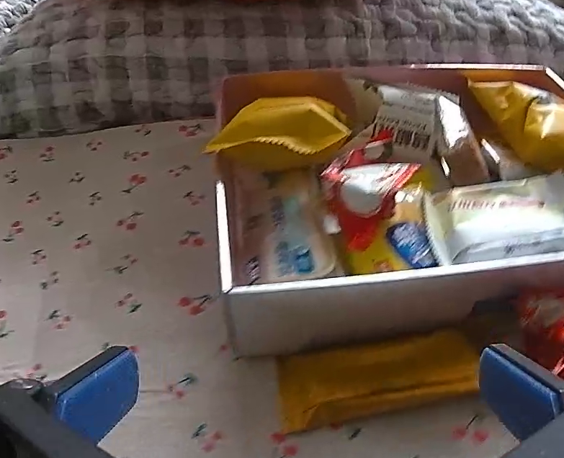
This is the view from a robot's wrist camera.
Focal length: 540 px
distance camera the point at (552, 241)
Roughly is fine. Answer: Depth: 9 inches.
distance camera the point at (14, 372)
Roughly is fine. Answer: Depth: 9 inches.
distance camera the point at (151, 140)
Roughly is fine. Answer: Depth: 15 inches.
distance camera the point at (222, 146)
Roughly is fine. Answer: Depth: 11 inches.
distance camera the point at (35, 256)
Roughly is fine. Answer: Depth: 12 inches.
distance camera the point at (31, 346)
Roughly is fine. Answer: Depth: 10 inches.
